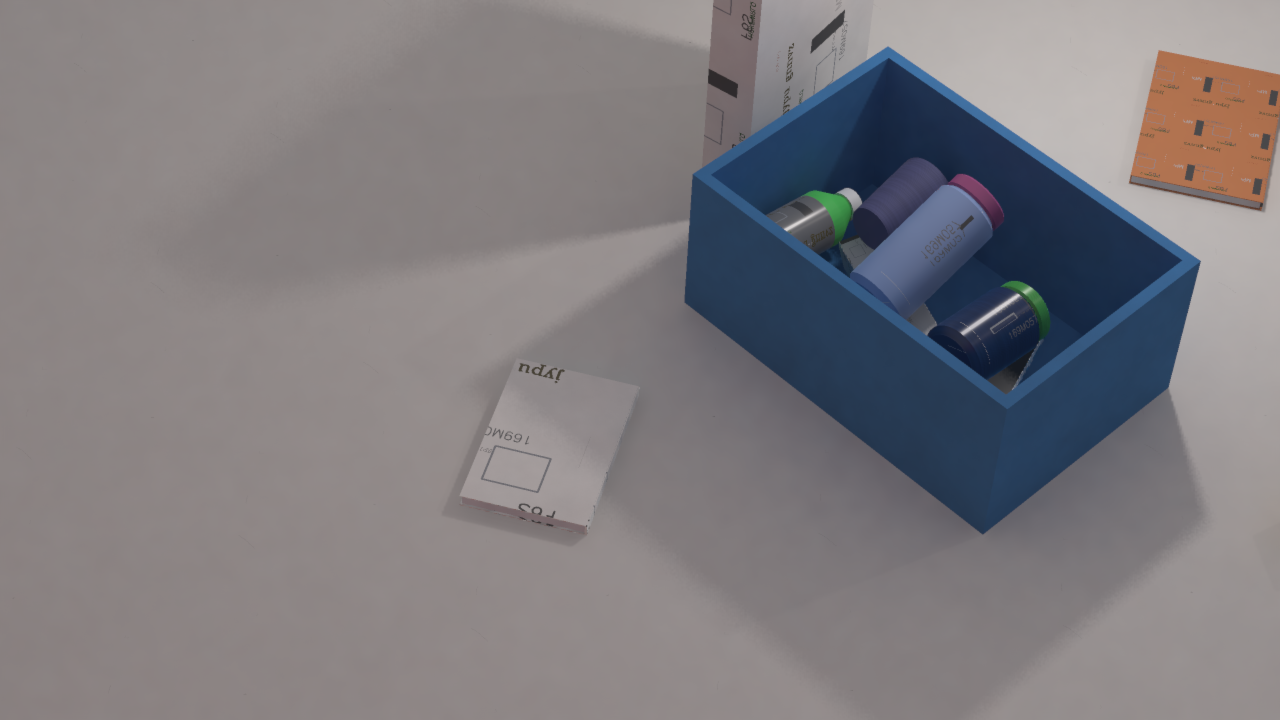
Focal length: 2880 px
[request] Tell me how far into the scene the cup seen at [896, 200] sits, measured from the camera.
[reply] Approximately 2.68 m.
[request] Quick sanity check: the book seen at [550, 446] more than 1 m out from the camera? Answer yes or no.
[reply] Yes.
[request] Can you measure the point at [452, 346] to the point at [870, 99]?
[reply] Approximately 0.46 m.
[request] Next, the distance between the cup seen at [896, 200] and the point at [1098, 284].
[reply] Approximately 0.20 m.
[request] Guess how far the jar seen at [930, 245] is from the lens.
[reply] Approximately 2.60 m.
